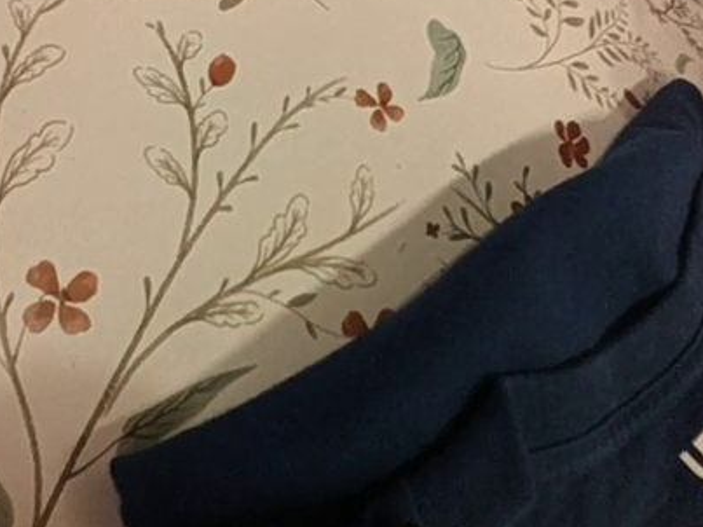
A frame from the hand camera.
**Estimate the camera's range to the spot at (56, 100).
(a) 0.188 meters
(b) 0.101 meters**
b

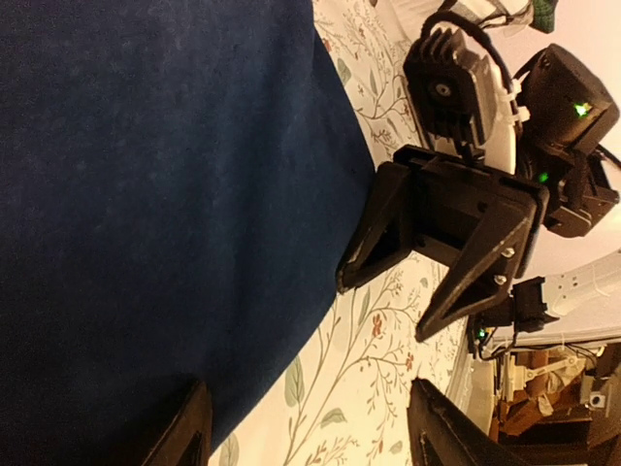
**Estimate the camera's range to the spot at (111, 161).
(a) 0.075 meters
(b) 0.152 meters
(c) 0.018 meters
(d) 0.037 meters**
a

